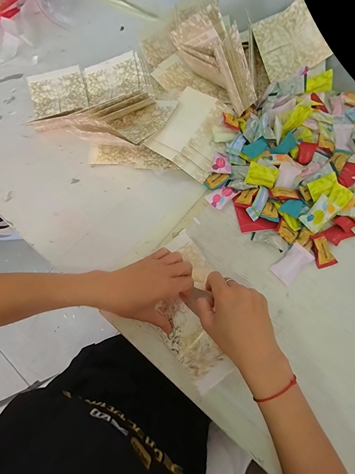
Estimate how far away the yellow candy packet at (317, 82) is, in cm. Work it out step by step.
Edge pixels: (305, 81), (332, 81)
Actual size ≈ 5.8 cm
Size in pixels = 332 - 305 = 27 px
Focal length ≈ 240 px
Distance = focal length * actual size / size in pixels = 240 * 5.8 / 27 = 51.6 cm
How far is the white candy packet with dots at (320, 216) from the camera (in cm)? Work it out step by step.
Edge pixels: (332, 202), (306, 228)
Actual size ≈ 6.1 cm
Size in pixels = sqrt((332 - 306)^2 + (228 - 202)^2) = 37 px
Distance = focal length * actual size / size in pixels = 240 * 6.1 / 37 = 39.6 cm
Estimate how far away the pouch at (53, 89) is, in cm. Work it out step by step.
Edge pixels: (31, 98), (84, 85)
Actual size ≈ 13.0 cm
Size in pixels = sqrt((84 - 31)^2 + (98 - 85)^2) = 55 px
Distance = focal length * actual size / size in pixels = 240 * 13.0 / 55 = 56.7 cm
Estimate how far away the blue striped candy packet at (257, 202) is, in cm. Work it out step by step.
Edge pixels: (267, 189), (249, 217)
Actual size ≈ 6.0 cm
Size in pixels = sqrt((267 - 249)^2 + (217 - 189)^2) = 33 px
Distance = focal length * actual size / size in pixels = 240 * 6.0 / 33 = 43.6 cm
